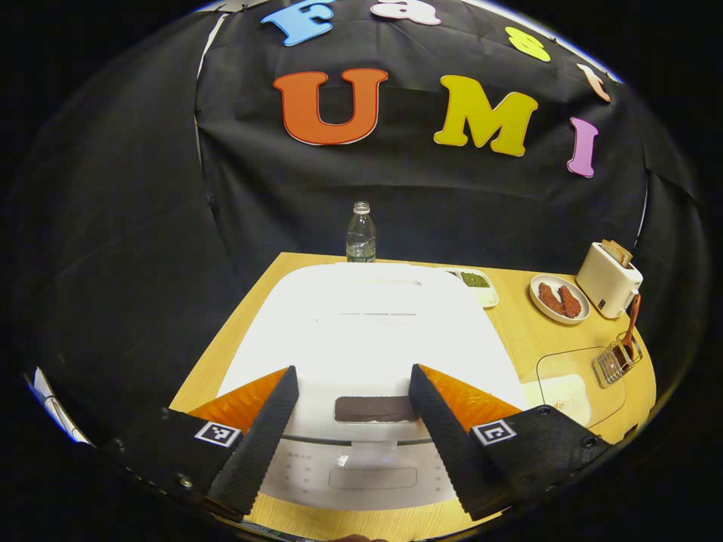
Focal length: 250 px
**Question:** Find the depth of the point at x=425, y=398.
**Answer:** Roughly 116 millimeters

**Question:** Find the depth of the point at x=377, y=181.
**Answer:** Roughly 636 millimeters

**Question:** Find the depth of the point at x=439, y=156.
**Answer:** Roughly 588 millimeters

